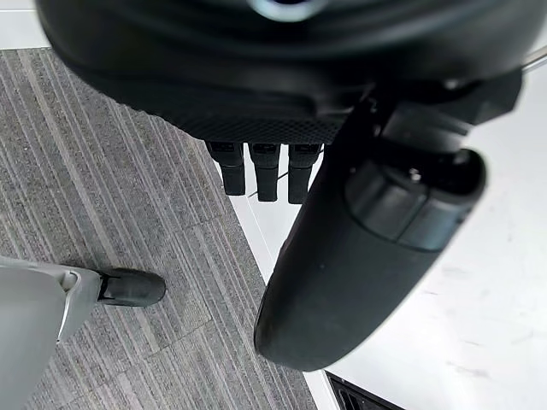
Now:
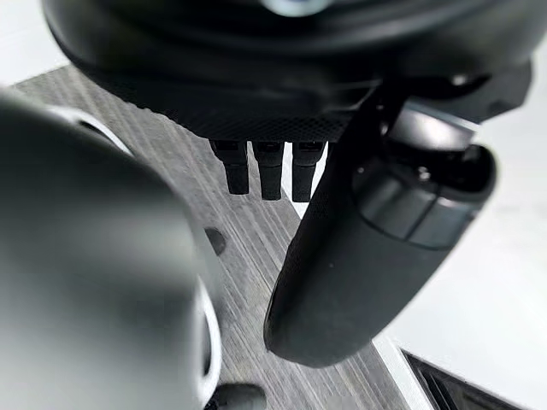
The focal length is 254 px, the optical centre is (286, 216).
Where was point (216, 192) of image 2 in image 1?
[168, 209]
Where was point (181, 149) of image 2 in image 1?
[136, 159]
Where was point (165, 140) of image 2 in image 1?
[119, 148]
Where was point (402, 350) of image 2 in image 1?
[327, 374]
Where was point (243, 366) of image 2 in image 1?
[170, 395]
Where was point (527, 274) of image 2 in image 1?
[428, 317]
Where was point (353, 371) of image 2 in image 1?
[280, 395]
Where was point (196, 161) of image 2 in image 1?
[150, 174]
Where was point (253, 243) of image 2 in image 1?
[199, 265]
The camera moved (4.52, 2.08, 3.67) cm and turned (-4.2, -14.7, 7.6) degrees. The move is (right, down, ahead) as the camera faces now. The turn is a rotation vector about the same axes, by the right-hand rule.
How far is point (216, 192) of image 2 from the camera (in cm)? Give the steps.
Same point in image 1: (168, 209)
Lens distortion: small
Without the rotation = (168, 209) rotated by (4.2, 14.7, -7.6) degrees = (239, 202)
Parallax in x = 239 - 216 = 23 px
Pixels from centre = 239 - 286 = -47 px
Depth = (focal length * move right - pixels from centre * move ahead) / parallax = (254 * 4.52 - (-47) * 3.67) / 23 = (1148.08 - (-172.49)) / 23 = 1320.57 / 23 = 57.4 cm
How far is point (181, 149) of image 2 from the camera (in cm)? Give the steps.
Same point in image 1: (136, 159)
Lens distortion: small
Without the rotation = (136, 159) rotated by (4.2, 14.7, -7.6) degrees = (206, 161)
Parallax in x = 206 - 181 = 25 px
Pixels from centre = 206 - 286 = -80 px
Depth = (focal length * move right - pixels from centre * move ahead) / parallax = (254 * 4.52 - (-80) * 3.67) / 25 = (1148.08 - (-293.6)) / 25 = 1441.68 / 25 = 57.7 cm
